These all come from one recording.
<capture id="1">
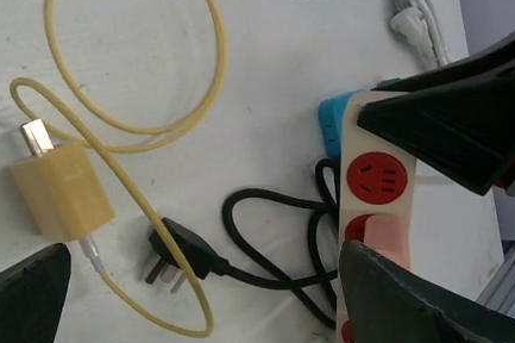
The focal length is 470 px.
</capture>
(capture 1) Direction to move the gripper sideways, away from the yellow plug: right.
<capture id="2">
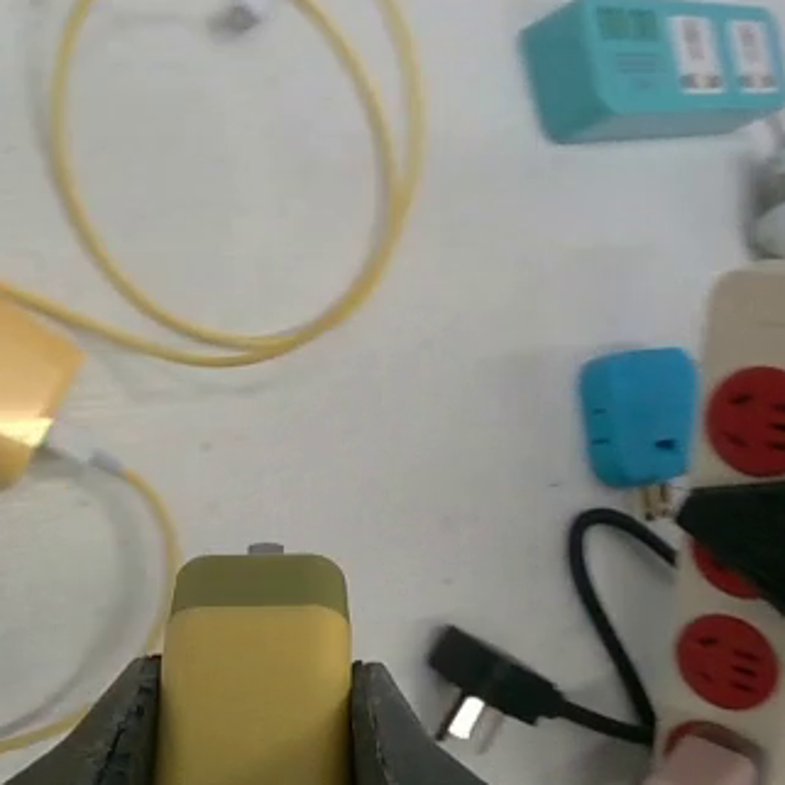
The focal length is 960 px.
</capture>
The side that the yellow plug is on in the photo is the left.
